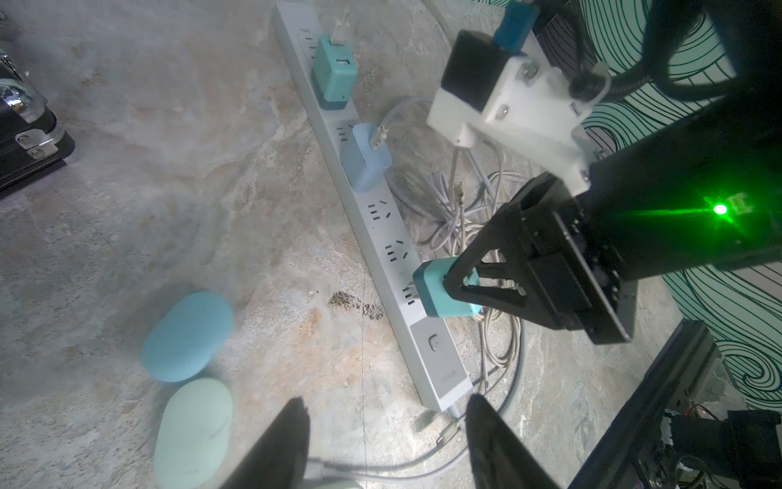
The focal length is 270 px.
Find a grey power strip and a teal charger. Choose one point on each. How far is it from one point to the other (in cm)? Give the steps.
Grey power strip: pixel (436, 365), depth ~ 25.4 cm
Teal charger: pixel (335, 72), depth ~ 24.1 cm
Gap across the image ~ 26.3 cm
Depth gap = 25.4 - 24.1 = 1.3 cm
Straight-line distance = sqrt(gap across the image**2 + depth gap**2) = sqrt(26.3**2 + 1.3**2) = 26.3 cm
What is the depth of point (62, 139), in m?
0.188
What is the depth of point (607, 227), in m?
0.123
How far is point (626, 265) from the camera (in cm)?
12.3
